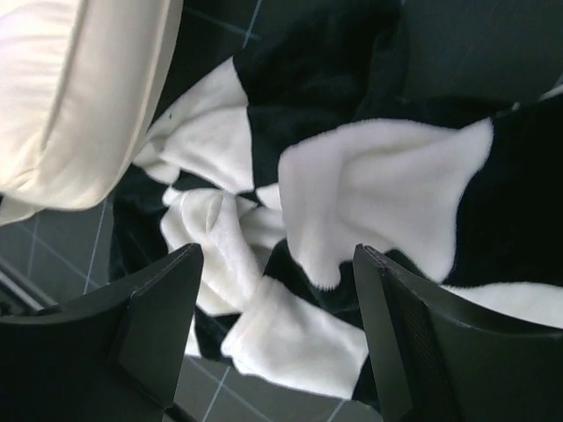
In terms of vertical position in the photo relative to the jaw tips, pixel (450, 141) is further up.
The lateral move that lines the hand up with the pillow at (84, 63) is 3.7 inches to the left.
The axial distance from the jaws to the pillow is 3.2 inches.
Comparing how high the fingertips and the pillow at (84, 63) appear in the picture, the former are lower.
